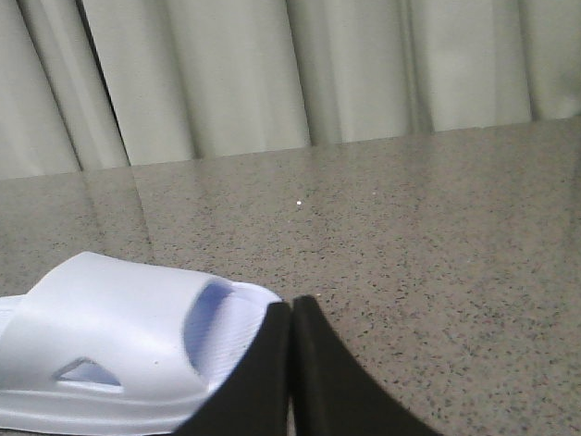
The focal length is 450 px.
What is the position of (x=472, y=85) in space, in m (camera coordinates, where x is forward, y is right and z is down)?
(0.588, 0.236, -0.172)

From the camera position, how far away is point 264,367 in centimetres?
8.2

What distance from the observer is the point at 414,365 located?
0.23 m

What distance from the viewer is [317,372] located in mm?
80

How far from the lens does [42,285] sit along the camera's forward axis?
0.22 metres

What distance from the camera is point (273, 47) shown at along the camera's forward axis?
58.0 cm

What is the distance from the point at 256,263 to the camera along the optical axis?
34.2cm

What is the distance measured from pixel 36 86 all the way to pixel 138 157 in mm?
162

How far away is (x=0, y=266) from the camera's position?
0.40 m

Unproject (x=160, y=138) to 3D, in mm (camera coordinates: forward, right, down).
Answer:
(640, -183, -112)

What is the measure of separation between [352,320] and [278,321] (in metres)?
0.17

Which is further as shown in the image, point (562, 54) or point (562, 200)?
point (562, 54)

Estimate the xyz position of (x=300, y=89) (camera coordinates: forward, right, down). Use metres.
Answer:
(0.612, 0.013, -0.175)

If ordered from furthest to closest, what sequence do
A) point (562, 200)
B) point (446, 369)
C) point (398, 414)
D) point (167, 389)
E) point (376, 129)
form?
1. point (376, 129)
2. point (562, 200)
3. point (446, 369)
4. point (167, 389)
5. point (398, 414)

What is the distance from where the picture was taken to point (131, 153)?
65.1cm

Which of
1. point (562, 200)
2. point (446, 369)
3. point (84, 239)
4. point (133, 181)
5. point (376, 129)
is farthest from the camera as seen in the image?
point (376, 129)

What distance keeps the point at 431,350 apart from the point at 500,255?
0.11 metres

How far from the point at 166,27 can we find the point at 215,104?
4.54 inches

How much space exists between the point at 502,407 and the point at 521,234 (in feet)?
0.55

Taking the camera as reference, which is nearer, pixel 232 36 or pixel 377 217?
pixel 377 217

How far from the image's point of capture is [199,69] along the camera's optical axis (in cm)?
63.0

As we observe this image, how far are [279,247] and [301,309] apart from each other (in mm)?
254

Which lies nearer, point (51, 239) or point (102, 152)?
point (51, 239)
